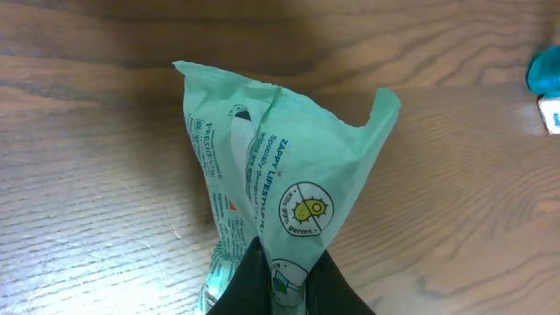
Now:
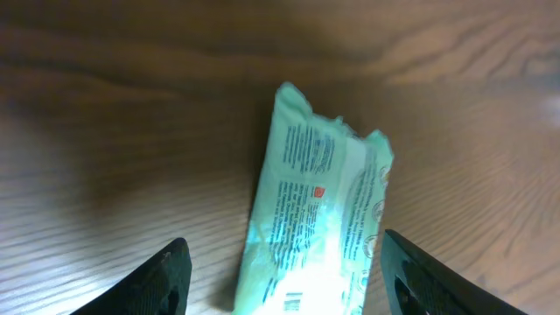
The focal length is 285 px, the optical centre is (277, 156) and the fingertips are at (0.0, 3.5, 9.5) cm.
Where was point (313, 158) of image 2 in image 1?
[211, 165]
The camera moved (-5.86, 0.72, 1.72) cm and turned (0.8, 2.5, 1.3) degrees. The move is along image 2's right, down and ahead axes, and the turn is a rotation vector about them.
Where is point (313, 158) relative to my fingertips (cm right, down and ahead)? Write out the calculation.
Match in image 1: (211, 165)
Lens distortion: small
Corrected for the turn = (211, 165) rotated by (-0.8, -2.5, -1.3) degrees = (198, 171)
Parallax in x = 198 - 313 = -115 px
Pixels from centre = 198 - 277 = -79 px
Depth = (focal length * move right - pixels from centre * move ahead) / parallax = (285 * (-5.86) - (-79) * 1.72) / (-115) = (-1670.1 - (-135.88)) / (-115) = -1534.22 / (-115) = 13.3 cm
Right of the camera = (x - centre x) * depth / focal length = (313 - 277) * 13.3 / 285 = 1.7 cm
Down from the camera = (y - centre y) * depth / focal length = (158 - 156) * 13.3 / 285 = 0.1 cm
Offset = (right, down, depth) - fingertips = (1.7, 0.1, 13.3) - (0.0, 3.5, 9.5) = (1.7, -3.4, 3.8) cm
Is that point where the fingertips would close? no
